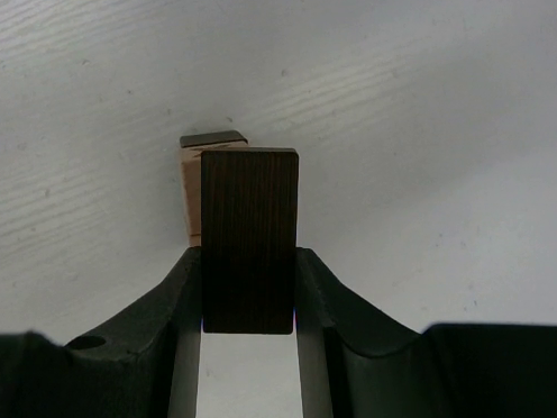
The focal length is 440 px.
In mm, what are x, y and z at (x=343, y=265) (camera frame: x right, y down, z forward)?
(36, 32, 255)

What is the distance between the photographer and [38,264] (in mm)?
216

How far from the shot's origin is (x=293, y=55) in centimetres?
21.4

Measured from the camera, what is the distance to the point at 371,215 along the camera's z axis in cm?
25.0

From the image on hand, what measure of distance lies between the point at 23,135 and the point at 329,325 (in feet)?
0.591

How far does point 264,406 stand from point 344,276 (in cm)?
9.4

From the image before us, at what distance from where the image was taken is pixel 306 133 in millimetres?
227

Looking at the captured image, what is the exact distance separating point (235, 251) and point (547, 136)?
0.223 m

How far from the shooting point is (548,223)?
0.937 ft

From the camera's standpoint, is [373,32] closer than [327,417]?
No

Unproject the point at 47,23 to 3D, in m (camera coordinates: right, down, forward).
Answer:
(-0.101, -0.081, 0.184)

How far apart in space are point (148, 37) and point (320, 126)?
0.094 metres

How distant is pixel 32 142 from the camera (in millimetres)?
199

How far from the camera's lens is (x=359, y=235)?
0.252 metres

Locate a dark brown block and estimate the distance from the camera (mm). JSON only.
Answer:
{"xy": [248, 239], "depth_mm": 138}

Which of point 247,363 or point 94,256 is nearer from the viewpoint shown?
point 94,256

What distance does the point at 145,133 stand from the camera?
0.689 feet
